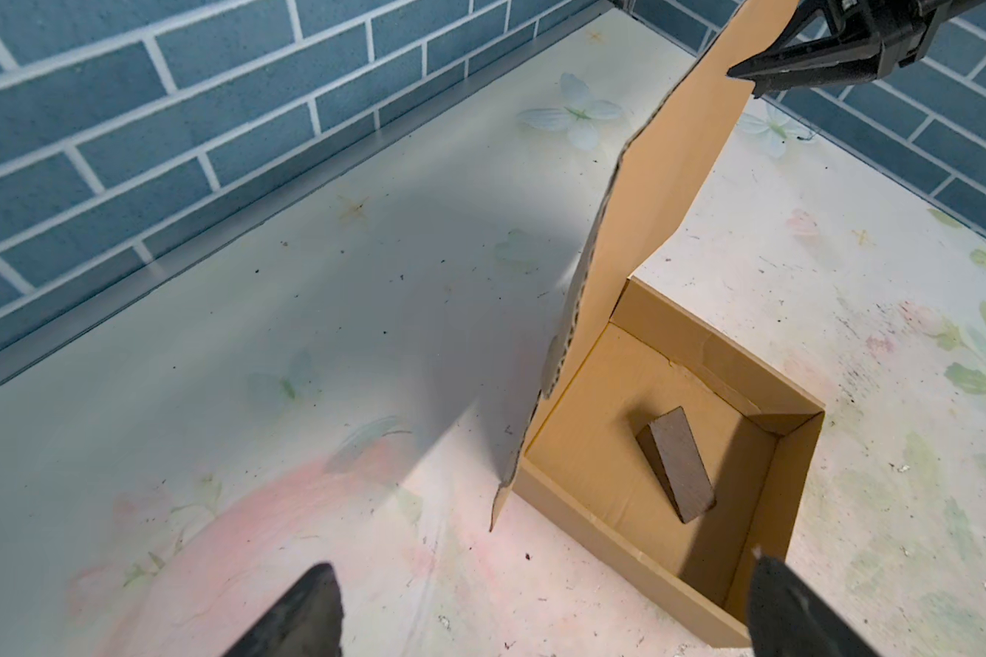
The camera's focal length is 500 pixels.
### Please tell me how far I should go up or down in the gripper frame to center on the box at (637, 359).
down by 13.0 centimetres

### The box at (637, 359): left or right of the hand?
right

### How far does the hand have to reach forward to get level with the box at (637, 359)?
25.1 centimetres

